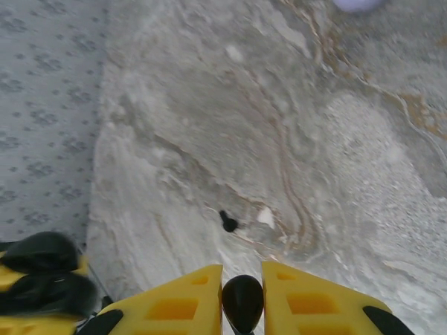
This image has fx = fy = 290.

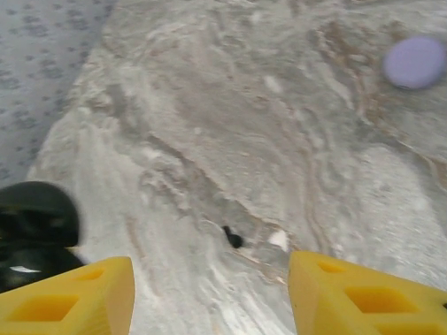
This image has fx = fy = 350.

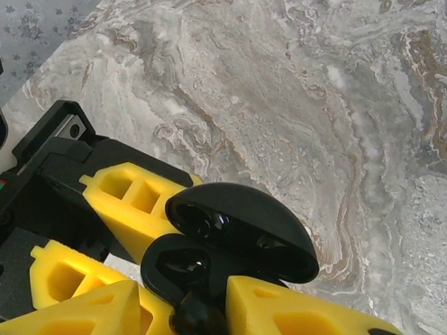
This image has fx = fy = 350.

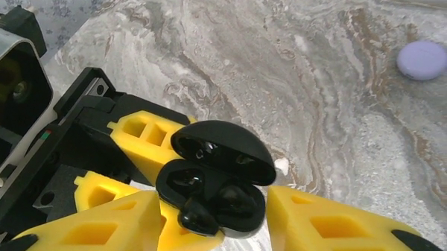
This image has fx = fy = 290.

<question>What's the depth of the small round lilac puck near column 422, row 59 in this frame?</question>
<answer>Roughly 33.7 centimetres.</answer>
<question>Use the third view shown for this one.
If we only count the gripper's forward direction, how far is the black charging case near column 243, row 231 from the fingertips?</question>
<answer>About 1.0 centimetres along the axis.</answer>
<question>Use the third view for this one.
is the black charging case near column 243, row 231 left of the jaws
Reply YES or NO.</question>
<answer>NO</answer>
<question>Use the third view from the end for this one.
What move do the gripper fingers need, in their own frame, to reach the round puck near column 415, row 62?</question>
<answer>Approximately 18.6 centimetres to the right, 0.3 centimetres up and 23.5 centimetres forward.</answer>
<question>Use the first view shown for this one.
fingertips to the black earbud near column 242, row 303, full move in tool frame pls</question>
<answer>0.0 centimetres to the left, 0.4 centimetres down and 0.7 centimetres back in the hand's frame.</answer>
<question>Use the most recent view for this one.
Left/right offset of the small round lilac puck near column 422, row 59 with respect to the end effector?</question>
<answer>Looks like 24.8 centimetres to the right.</answer>
